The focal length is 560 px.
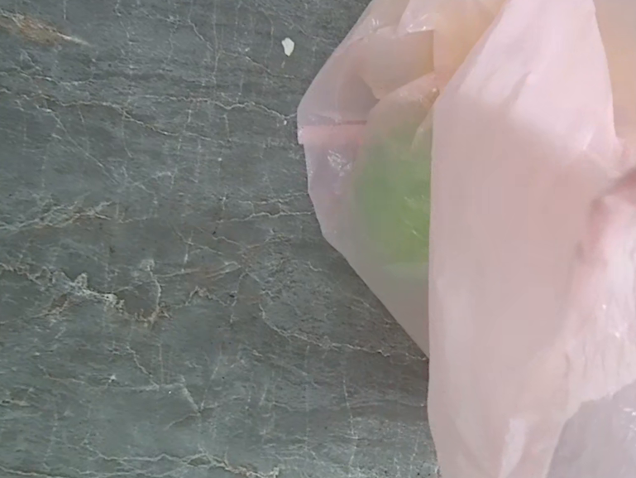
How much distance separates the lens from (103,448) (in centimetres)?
24.6

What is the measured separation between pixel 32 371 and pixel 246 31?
0.595ft

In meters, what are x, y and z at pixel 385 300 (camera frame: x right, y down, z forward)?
(0.035, 0.028, 0.270)

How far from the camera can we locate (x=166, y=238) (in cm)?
27.9

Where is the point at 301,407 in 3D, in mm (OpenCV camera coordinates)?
(-4, 69, 252)

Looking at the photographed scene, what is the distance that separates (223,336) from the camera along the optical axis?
0.263 meters

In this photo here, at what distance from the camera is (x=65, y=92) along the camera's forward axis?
30.4 centimetres

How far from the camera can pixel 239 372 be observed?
257 mm

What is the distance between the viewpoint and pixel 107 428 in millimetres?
249

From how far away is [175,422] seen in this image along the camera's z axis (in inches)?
9.84

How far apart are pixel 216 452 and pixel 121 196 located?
4.55 inches

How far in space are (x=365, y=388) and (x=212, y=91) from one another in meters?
0.159

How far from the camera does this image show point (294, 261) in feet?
0.907

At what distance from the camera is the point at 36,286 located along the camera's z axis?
0.885ft

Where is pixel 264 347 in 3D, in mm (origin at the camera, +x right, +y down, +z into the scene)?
(-20, 45, 261)
